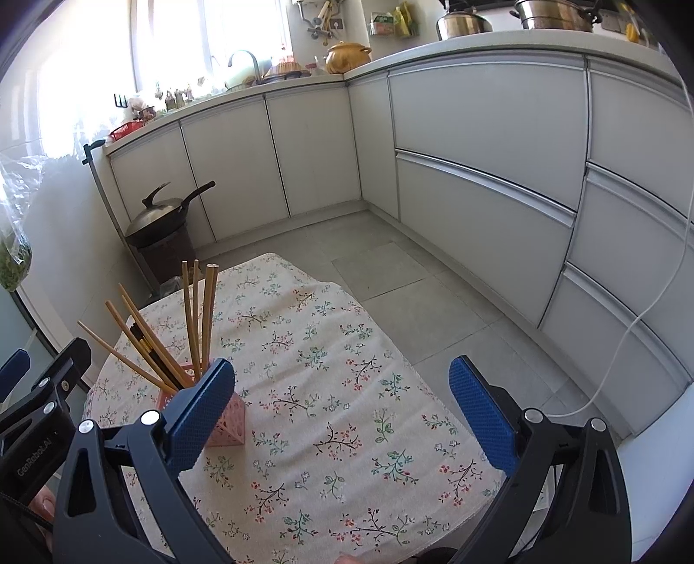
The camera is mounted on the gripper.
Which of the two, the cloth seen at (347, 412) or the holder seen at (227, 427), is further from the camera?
cloth
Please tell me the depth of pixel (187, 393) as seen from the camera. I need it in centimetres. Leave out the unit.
7.9
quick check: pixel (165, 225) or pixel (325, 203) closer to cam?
pixel (165, 225)
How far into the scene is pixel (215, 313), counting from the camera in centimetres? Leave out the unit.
49.9
